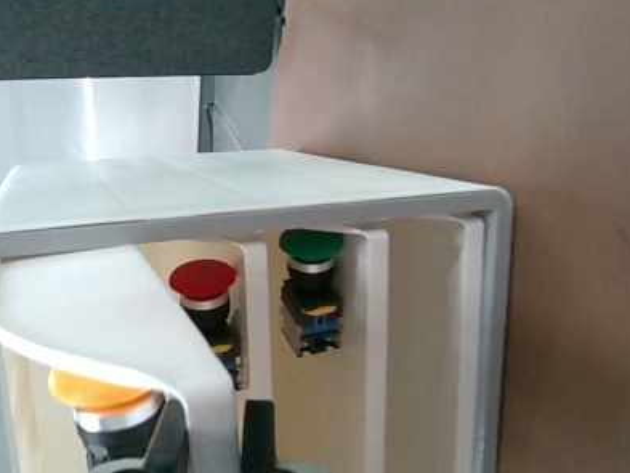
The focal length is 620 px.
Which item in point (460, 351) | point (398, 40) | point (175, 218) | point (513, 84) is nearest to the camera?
point (175, 218)

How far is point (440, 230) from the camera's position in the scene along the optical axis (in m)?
0.374

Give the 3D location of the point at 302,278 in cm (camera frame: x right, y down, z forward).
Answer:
(-0.8, 2.5, 37.4)

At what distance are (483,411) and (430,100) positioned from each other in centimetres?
20.8

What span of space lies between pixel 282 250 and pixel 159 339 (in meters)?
0.197

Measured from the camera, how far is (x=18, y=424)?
0.285 m

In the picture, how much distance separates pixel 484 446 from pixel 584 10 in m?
0.255

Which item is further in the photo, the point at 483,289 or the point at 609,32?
the point at 483,289

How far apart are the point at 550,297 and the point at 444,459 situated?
0.137m

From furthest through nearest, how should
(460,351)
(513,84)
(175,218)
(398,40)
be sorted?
1. (398,40)
2. (460,351)
3. (513,84)
4. (175,218)

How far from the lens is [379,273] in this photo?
33.8 centimetres

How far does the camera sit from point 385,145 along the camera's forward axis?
1.656ft

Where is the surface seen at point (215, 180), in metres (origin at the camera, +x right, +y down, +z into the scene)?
(-0.067, -0.038, 0.410)

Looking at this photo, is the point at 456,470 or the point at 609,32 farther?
the point at 456,470

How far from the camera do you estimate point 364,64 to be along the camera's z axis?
1.722 ft

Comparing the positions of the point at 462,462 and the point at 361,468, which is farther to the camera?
the point at 462,462

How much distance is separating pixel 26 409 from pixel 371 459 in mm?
188

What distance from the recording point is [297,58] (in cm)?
67.3

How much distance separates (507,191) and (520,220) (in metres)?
0.019

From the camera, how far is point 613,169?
0.994ft

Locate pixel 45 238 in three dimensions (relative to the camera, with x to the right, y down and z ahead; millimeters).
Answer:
(-122, 1, 272)

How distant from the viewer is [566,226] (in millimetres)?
333

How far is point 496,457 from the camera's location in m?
0.403
